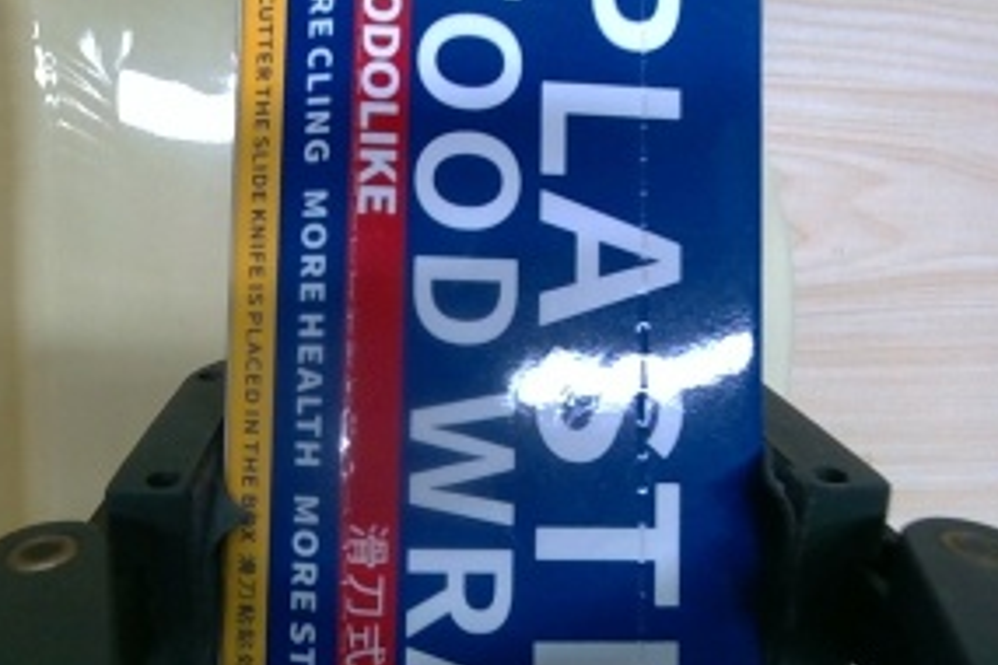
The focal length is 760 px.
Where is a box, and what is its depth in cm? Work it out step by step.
Pixel: (495, 316)
Edges: (232, 360), (758, 360)
Size in the image = 758 - 232 = 526 px
Actual size ≈ 5.4 cm
Distance = focal length · actual size / size in the image = 760 · 5.4 / 526 = 7.8 cm
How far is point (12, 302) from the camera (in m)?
0.232
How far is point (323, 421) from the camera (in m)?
0.076
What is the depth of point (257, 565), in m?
0.075
